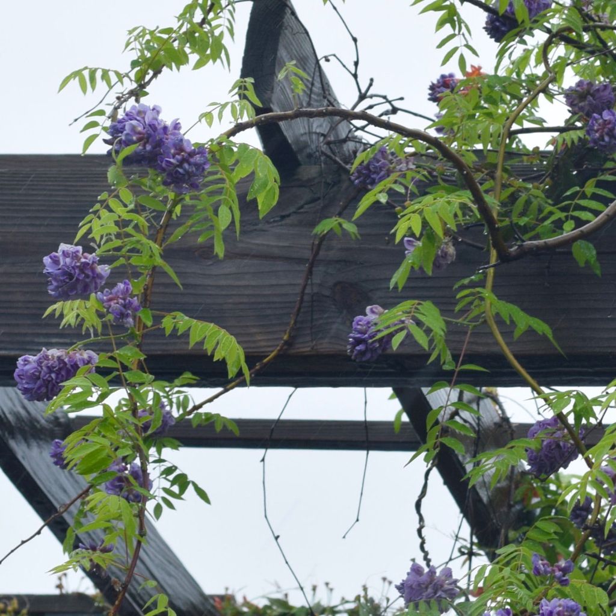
The real-world length of the wisteria flower near <49, 371> comes to approximately 0.10 meters.
In reality, the purple flower cluster near <159, 147> is 0.07 meters wide.
Of the purple flower cluster near <159, 147> and the weathered wood beam near <311, 434>, the shallower in depth is the purple flower cluster.
